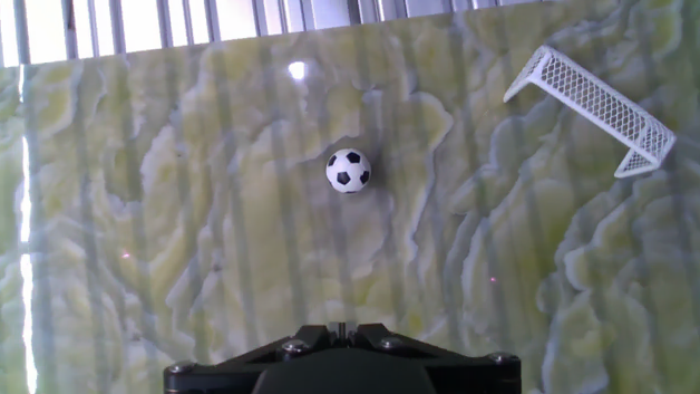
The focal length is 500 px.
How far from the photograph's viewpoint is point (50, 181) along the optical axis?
0.41 m

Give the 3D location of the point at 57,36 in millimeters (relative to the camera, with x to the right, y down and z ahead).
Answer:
(-246, -135, 425)

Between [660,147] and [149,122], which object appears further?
[149,122]

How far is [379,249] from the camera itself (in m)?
0.41

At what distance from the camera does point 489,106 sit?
422 mm

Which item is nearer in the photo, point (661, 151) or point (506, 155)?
point (661, 151)

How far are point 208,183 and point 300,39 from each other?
14.3 centimetres

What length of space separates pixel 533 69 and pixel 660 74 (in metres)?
0.14

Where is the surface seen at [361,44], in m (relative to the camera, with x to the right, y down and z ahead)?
(0.010, -0.129, 0.426)

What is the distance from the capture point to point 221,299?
0.41 m

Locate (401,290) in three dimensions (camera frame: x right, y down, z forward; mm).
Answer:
(42, 76, 409)

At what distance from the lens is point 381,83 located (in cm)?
42.3

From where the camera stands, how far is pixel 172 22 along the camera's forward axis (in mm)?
427

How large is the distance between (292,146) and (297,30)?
100 mm

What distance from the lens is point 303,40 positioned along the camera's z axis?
425mm

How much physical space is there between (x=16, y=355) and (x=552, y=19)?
51.7cm

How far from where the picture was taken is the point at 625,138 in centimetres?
35.3

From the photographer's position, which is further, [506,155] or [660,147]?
[506,155]

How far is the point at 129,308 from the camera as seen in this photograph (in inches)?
15.94

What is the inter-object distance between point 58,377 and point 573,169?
447mm

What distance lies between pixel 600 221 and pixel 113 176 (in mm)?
401
